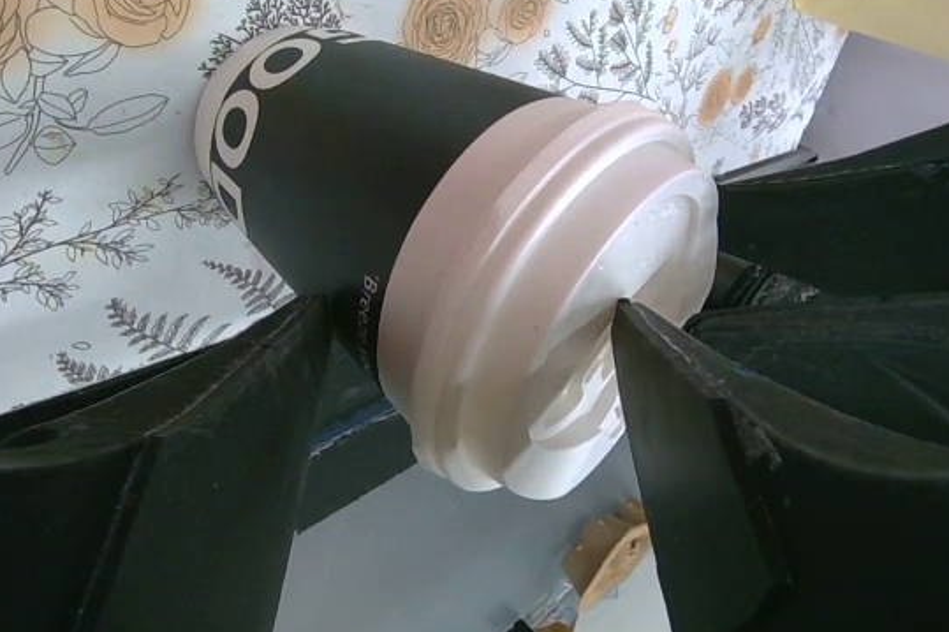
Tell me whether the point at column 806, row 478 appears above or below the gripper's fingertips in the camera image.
below
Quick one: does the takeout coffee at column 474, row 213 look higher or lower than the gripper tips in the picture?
higher
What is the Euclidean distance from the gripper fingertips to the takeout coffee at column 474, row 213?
~1.5 inches
